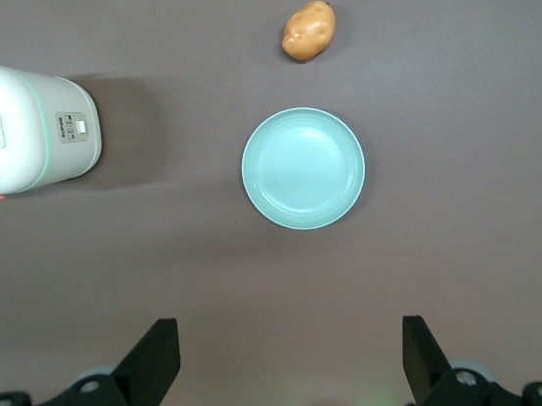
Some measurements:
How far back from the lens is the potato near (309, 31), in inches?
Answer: Roughly 21.5 in
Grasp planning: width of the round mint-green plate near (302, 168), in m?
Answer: Roughly 0.199 m
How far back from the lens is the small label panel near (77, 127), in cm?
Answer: Roughly 54.3 cm
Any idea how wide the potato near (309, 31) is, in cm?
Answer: Roughly 9.2 cm
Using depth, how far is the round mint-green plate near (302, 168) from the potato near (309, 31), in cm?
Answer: Roughly 20.9 cm
